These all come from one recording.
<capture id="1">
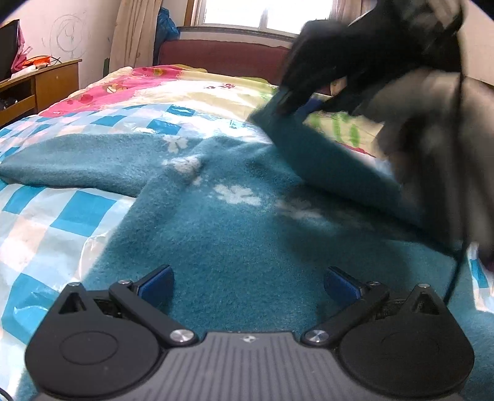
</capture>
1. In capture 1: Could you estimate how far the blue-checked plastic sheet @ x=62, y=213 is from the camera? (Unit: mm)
Estimated at 173 mm.
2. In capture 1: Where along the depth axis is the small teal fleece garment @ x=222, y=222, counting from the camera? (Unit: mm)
Approximately 201 mm.
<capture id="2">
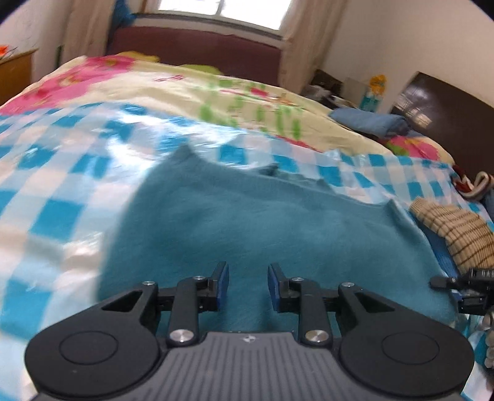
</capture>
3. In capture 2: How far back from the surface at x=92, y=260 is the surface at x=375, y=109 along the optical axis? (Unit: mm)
1369 mm behind.
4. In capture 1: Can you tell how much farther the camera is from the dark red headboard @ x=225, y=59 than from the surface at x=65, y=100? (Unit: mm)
I'd say 1117 mm.
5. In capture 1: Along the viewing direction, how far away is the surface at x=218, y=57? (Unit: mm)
Maybe 1644 mm.
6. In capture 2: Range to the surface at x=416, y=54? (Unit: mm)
Somewhere near 1026 mm.
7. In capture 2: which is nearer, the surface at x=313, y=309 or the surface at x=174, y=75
Closer: the surface at x=313, y=309
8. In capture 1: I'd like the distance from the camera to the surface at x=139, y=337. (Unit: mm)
Looks like 55 mm.
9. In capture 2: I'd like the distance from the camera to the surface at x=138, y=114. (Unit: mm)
About 406 mm.
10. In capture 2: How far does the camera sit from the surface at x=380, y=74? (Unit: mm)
Maybe 1418 mm.
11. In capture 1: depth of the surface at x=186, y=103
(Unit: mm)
Looks like 486 mm.
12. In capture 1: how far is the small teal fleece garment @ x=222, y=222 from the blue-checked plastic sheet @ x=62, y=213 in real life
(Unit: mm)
Approximately 164 mm.
